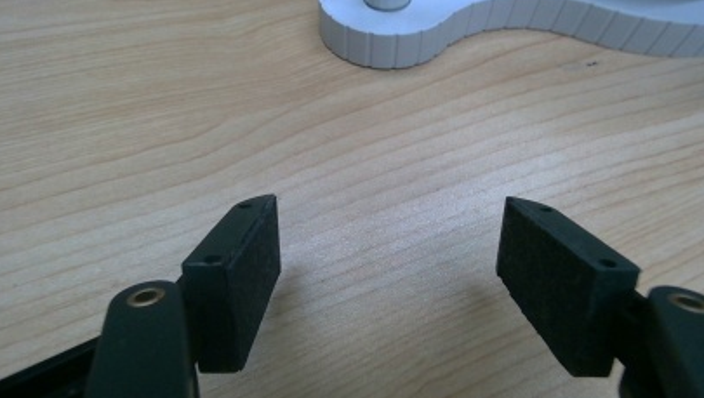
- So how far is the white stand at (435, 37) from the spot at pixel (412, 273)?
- 9.7 cm
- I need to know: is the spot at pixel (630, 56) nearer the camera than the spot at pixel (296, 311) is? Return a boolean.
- false
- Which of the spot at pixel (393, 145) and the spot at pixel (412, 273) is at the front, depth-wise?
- the spot at pixel (412, 273)
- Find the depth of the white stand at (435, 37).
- 15.1 cm
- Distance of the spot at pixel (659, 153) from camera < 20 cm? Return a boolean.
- true
